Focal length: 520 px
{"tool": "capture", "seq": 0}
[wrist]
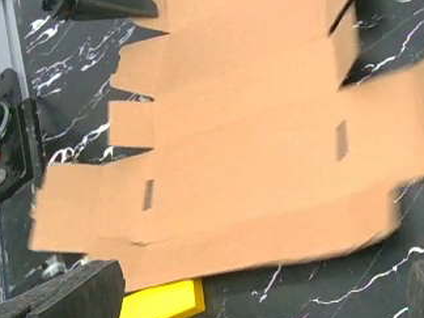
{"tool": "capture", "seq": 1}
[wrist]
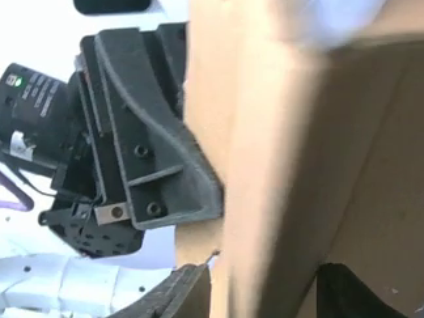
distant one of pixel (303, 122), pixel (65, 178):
pixel (65, 178)
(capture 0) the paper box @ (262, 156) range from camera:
0.40 m
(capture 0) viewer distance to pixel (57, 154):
0.56 m
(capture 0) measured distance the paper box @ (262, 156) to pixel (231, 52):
0.12 m
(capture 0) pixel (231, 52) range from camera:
0.47 m
